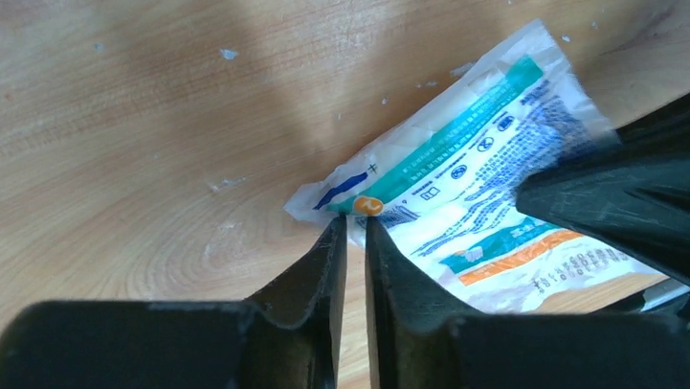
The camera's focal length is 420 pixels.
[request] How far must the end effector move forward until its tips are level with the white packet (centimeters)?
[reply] 0.8 centimetres.
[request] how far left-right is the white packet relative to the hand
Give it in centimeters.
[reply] Right by 4.6 centimetres.
